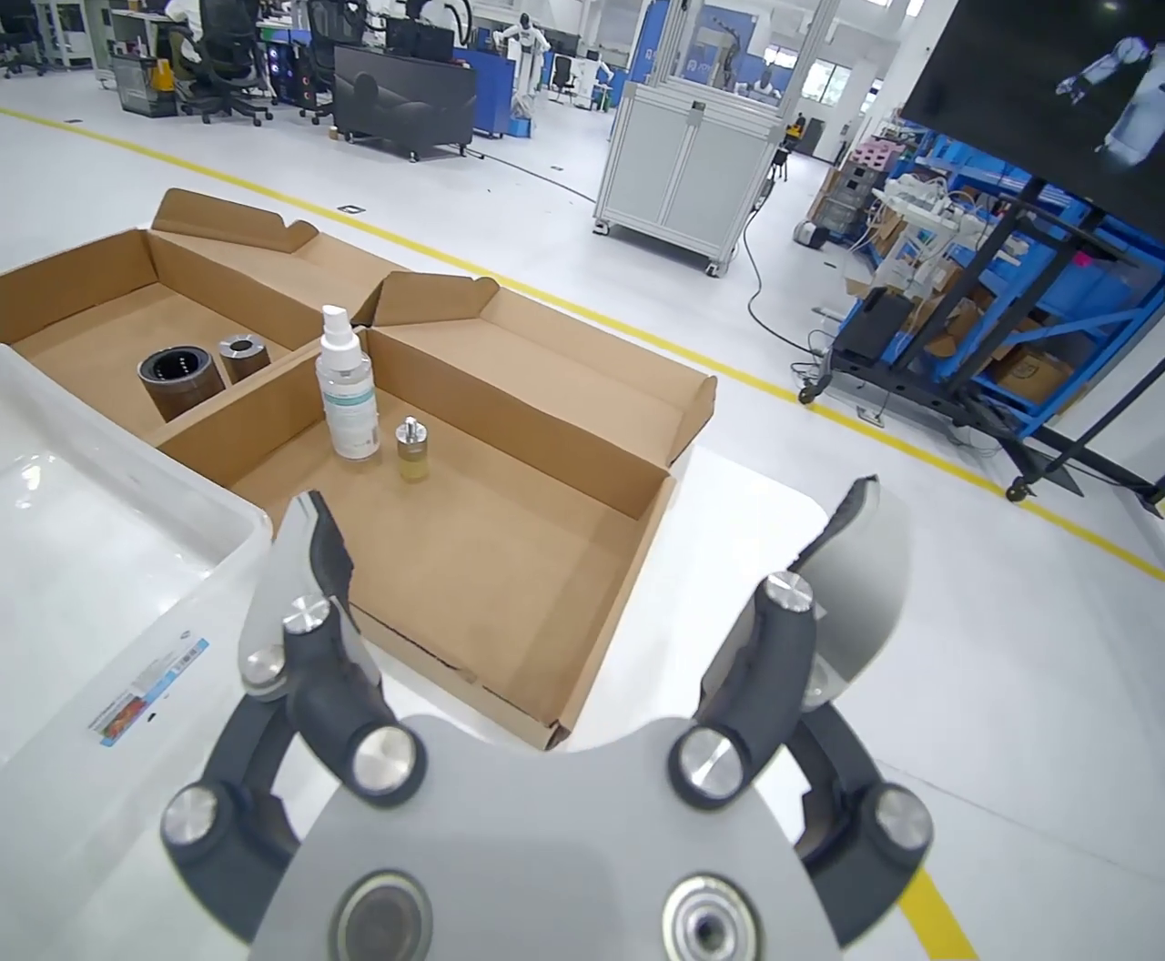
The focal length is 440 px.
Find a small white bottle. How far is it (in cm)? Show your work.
Position in the image: (341, 365)
Edges: (321, 386), (373, 377)
Size in pixels = sqrt((373 - 321)**2 + (386 - 377)**2) = 53 px
Actual size ~ 3.9 cm
Depth = focal length * actual size / size in pixels = 440 * 3.9 / 53 = 32.4 cm
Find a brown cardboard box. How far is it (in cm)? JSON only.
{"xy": [212, 271], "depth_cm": 45.4}
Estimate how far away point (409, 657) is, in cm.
26.9
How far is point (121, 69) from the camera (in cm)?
290.0
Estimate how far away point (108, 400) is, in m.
0.378
